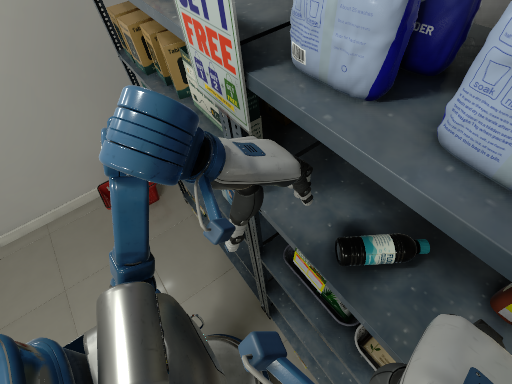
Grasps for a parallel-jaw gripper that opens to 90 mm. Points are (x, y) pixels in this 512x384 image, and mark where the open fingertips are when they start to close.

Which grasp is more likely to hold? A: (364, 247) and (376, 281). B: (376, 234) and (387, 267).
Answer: B

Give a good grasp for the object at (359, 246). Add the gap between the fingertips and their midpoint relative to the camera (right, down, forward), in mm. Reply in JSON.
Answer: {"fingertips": [[377, 234], [388, 266]], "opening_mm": 81, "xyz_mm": [290, 133, 652]}

